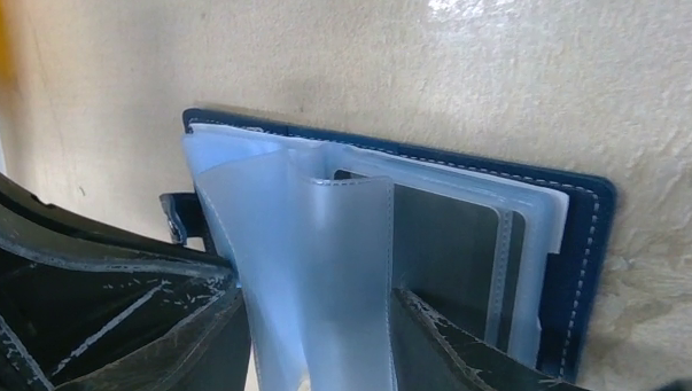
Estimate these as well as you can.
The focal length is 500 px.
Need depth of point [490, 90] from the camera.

129 mm.

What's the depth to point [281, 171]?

165 mm.

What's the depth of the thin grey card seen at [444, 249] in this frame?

139 mm.

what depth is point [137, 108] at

235 mm.

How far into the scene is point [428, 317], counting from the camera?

114 mm.

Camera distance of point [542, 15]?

117 mm.

